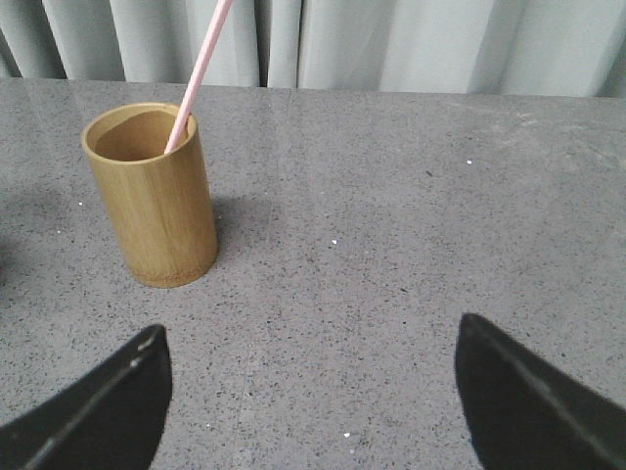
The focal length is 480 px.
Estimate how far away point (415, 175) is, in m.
0.528
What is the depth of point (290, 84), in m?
0.675
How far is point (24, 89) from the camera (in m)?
0.648
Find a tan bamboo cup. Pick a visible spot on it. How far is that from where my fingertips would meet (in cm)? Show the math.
Where the fingertips would meet: at (322, 355), depth ≈ 11.7 cm
Tan bamboo cup: at (155, 193), depth ≈ 33.3 cm
Ahead = object depth − fingertip depth = 33.3 − 11.7 = 21.6 cm
Right of the fingertips ≈ -11.0 cm
Down from the fingertips ≈ -5.3 cm
Straight-line distance = √(ahead² + right² + down²) = √(21.6² + (-11.0)² + (-5.3)²) = 24.8 cm
